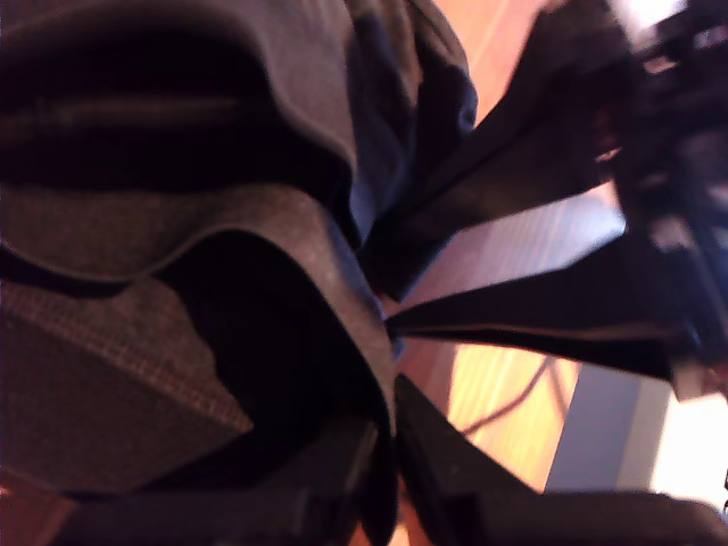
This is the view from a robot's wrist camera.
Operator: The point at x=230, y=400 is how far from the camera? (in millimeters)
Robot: 130
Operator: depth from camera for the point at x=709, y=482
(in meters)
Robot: 0.324
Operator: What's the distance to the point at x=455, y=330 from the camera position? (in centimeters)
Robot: 15.2
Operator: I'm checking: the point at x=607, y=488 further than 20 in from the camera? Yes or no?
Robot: no
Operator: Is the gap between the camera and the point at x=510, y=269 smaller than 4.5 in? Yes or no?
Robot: no
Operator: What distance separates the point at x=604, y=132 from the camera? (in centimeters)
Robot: 15.2
